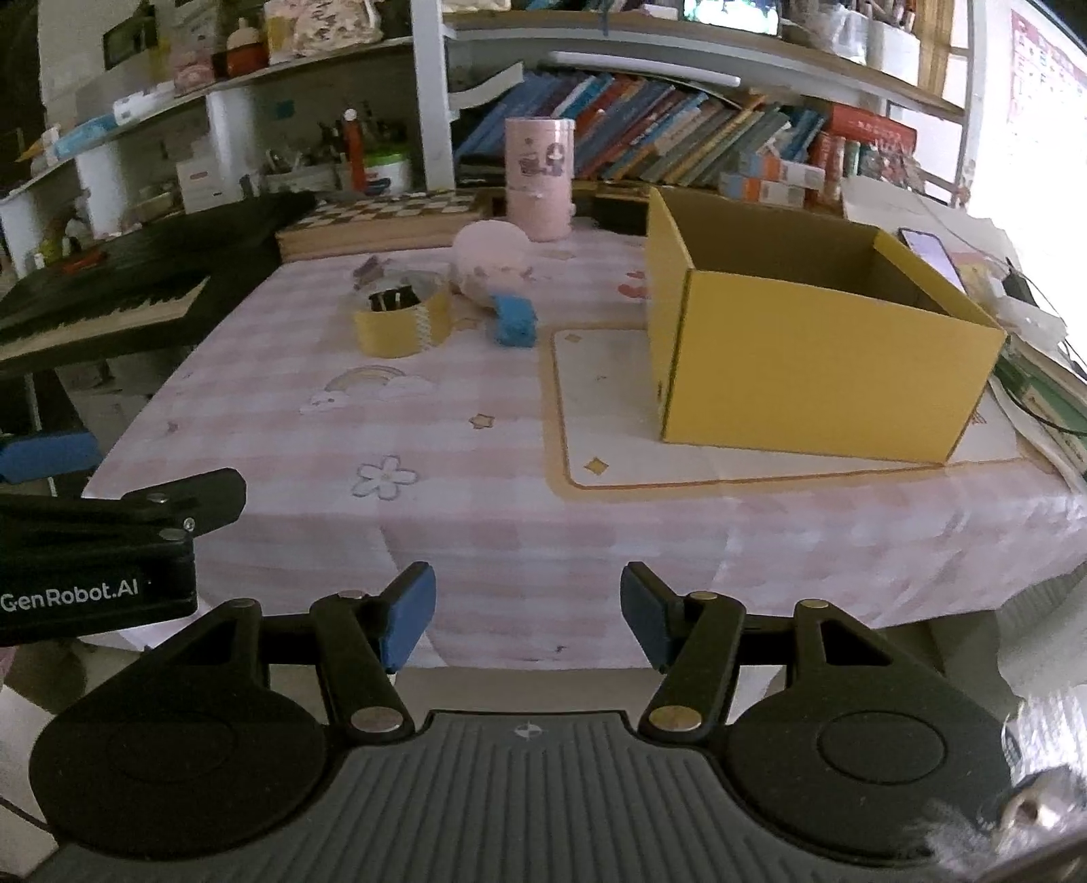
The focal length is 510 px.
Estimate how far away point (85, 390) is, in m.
0.99
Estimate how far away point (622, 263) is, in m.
0.55
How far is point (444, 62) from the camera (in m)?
0.56
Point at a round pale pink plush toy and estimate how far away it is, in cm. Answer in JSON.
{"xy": [490, 262], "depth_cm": 41.5}
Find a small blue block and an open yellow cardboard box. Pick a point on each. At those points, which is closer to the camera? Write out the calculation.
Small blue block: at (513, 323), depth ≈ 39.1 cm
Open yellow cardboard box: at (816, 354), depth ≈ 25.2 cm
Depths: 25.2 < 39.1
Closer: open yellow cardboard box
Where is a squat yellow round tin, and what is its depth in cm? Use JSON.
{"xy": [401, 327], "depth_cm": 38.5}
